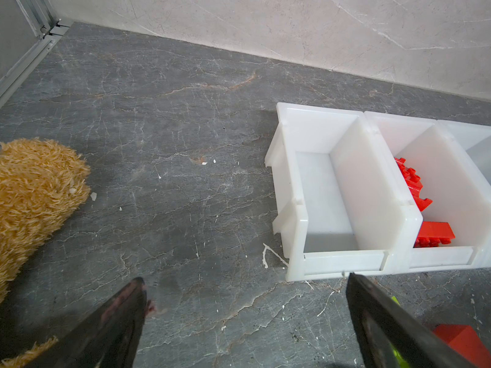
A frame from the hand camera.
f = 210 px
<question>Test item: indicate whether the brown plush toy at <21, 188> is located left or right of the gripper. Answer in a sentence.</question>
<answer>To grasp the brown plush toy at <21, 188>, the jaws have to slide left.</answer>
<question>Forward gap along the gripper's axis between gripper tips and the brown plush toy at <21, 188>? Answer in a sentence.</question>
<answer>Along the tool axis, the brown plush toy at <21, 188> sits beyond the tool tip by 6.6 cm.</answer>
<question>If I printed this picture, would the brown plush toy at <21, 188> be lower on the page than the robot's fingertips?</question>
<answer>No.</answer>
